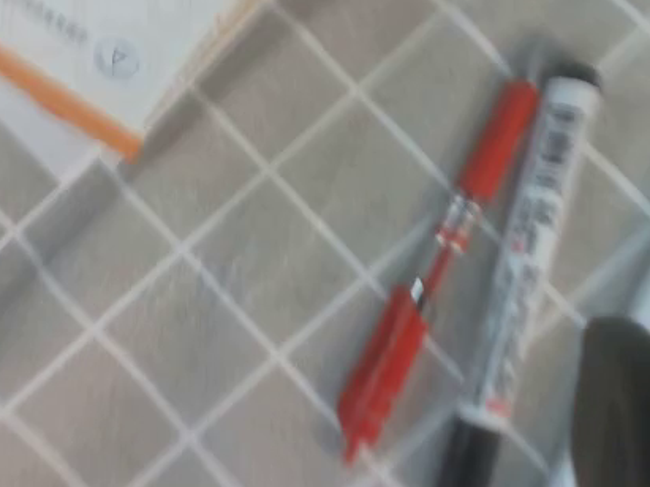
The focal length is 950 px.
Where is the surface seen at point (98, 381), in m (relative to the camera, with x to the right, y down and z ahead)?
(-0.075, 0.046, 0.315)

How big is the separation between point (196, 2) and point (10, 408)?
0.485 ft

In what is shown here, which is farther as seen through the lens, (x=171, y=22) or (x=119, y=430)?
(x=119, y=430)

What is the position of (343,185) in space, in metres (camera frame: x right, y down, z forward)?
(0.006, -0.019, 0.312)

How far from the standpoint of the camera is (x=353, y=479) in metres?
0.306

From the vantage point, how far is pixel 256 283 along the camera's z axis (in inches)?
12.32

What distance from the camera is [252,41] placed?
0.318 metres

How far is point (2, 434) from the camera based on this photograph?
1.040 feet

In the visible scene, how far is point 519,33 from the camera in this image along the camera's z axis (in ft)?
1.015

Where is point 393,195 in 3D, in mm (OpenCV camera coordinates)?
(22, -16, 311)

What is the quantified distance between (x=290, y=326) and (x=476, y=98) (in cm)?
9.6

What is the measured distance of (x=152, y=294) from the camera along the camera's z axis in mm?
316

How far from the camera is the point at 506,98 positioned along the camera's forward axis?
303 mm

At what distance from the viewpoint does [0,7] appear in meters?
0.285

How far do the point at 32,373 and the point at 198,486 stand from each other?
0.219 feet

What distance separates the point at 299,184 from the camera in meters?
0.314

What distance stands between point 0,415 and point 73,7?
13.7 centimetres

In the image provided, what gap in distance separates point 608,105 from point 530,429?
0.105 metres

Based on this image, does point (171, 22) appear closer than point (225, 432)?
Yes

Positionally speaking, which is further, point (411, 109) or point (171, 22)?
point (411, 109)

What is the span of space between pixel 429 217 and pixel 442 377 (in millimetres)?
51
